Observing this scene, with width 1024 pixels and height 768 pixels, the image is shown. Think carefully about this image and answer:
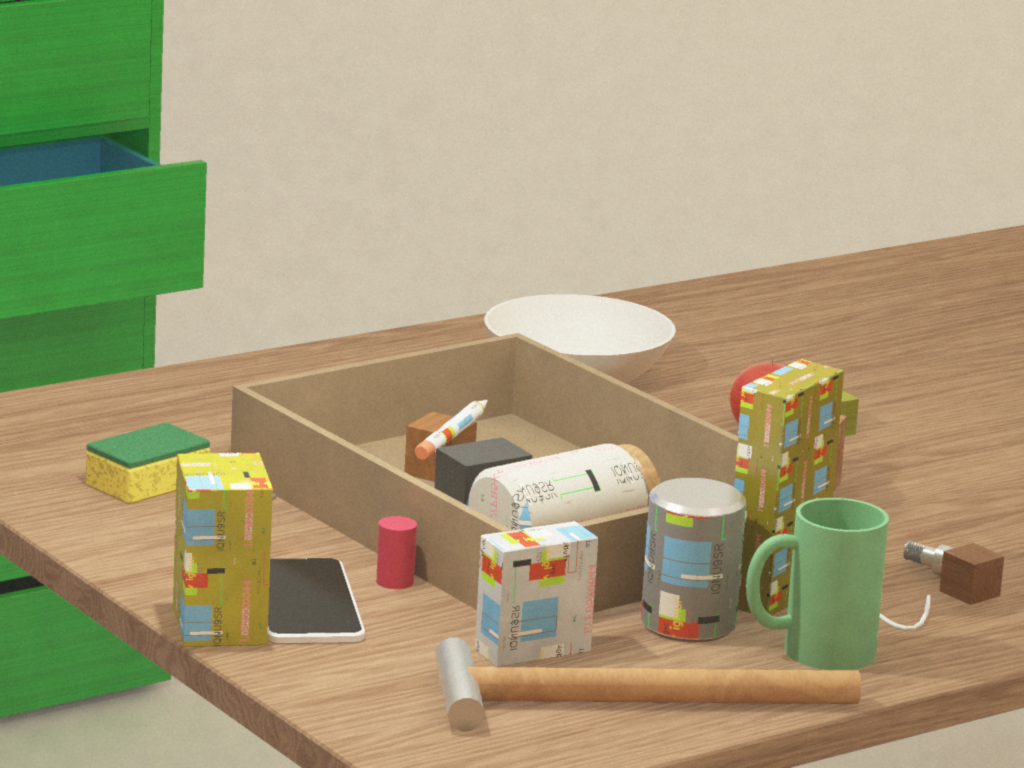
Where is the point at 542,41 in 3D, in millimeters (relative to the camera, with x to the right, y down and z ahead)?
(59, -661, 7431)

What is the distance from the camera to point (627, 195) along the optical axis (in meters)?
6.463

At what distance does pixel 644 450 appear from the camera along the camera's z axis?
10.709 ft

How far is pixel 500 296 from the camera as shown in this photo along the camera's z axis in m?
5.904

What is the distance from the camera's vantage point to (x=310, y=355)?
3.539m

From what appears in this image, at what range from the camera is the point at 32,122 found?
4.192m

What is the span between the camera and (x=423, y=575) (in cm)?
303.8

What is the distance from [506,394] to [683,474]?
23.8 cm

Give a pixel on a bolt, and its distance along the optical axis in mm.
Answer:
(925, 555), 3106 mm

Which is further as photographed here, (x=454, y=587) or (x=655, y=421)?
(x=655, y=421)

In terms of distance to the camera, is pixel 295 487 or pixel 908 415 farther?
pixel 908 415

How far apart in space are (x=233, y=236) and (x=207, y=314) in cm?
40.0

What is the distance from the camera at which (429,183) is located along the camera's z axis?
6.466m

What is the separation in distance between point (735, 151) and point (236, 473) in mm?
3953

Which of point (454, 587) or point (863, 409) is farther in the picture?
point (863, 409)

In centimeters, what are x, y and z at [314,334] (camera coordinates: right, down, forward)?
(-29.2, -7.3, 568.3)

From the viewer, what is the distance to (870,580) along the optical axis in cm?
289.7

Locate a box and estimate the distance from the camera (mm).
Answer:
(222, 549), 2865 mm

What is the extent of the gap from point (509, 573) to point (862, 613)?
0.890 feet
